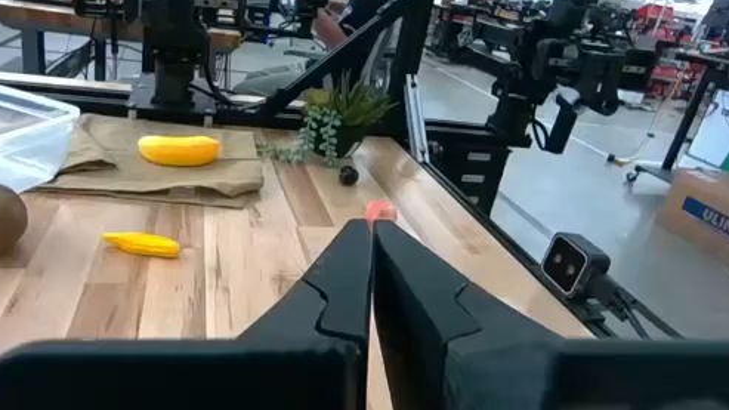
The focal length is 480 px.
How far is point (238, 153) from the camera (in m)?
0.627
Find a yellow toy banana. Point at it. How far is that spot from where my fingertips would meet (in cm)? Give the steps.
Where the fingertips would meet: pixel (378, 245), depth ≈ 11.0 cm
Yellow toy banana: pixel (135, 243), depth ≈ 39.9 cm
Forward = object depth − fingertip depth = 39.9 − 11.0 = 28.9 cm
Right of the fingertips ≈ -17.6 cm
Down from the fingertips ≈ 5.0 cm
Straight-line distance = √(forward² + right² + down²) = √(28.9² + (-17.6)² + 5.0²) = 34.2 cm
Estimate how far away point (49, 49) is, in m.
1.739
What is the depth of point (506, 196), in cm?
306.3
